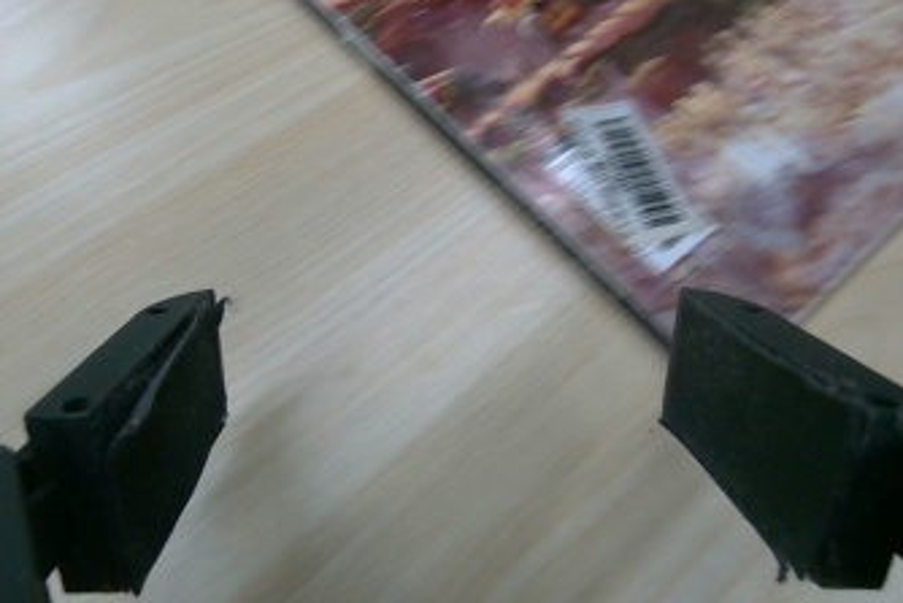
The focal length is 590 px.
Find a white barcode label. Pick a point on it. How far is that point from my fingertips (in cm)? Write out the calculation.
Where the fingertips would meet: at (450, 318), depth ≈ 11.4 cm
White barcode label: at (612, 171), depth ≈ 13.9 cm
Forward = object depth - fingertip depth = 13.9 - 11.4 = 2.5 cm
Right of the fingertips ≈ 4.1 cm
Down from the fingertips ≈ -3.3 cm
Total distance = √(forward² + right² + down²) = √(2.5² + 4.1² + (-3.3)²) = 5.8 cm
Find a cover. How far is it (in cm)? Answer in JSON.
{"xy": [709, 104], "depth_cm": 15.0}
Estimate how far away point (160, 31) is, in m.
0.17
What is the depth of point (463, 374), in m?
0.12
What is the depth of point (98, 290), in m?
0.13
